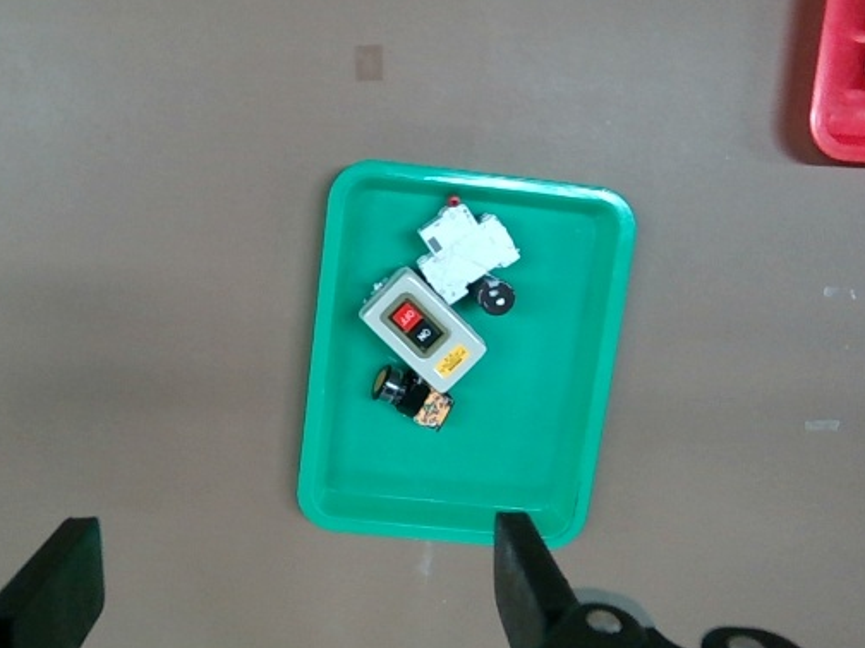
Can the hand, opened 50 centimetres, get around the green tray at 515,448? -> Yes
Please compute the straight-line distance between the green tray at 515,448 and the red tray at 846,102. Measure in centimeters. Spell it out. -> Forty-two centimetres
